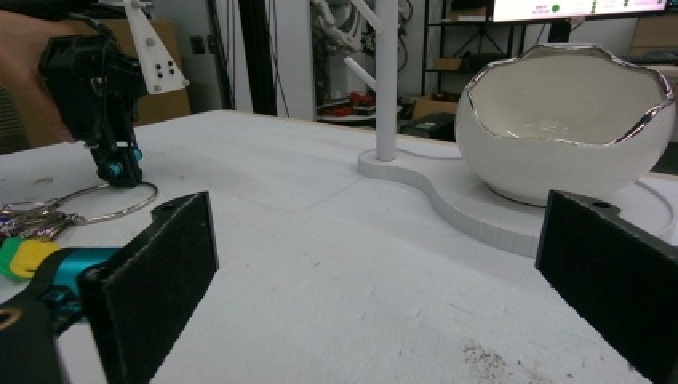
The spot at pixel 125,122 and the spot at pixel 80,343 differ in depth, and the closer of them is the spot at pixel 80,343.
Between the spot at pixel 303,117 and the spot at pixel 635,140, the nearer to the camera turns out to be the spot at pixel 635,140.
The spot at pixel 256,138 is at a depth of 50.4 centimetres.
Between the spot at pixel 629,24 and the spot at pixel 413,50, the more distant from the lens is the spot at pixel 413,50.
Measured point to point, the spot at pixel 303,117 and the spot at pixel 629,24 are 235.7 centimetres apart.
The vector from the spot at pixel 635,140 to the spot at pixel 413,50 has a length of 336.8 centimetres.
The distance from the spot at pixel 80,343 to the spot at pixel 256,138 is 36.6 centimetres.
